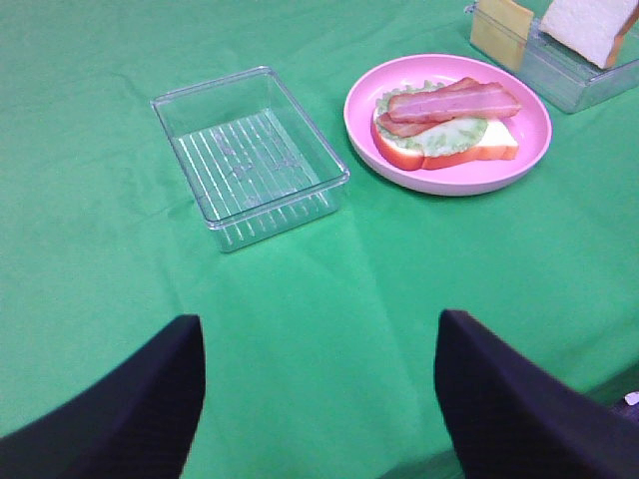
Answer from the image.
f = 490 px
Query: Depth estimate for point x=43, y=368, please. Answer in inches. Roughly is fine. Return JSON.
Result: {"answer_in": 15}
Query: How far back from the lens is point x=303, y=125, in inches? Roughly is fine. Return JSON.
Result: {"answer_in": 19}
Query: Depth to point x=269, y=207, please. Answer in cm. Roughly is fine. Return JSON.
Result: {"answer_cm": 41}
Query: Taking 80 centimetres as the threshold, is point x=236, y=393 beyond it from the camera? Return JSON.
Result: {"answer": false}
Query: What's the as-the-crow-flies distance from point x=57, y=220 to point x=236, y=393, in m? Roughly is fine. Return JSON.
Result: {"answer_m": 0.25}
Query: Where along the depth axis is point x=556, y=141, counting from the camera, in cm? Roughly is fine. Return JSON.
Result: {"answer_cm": 53}
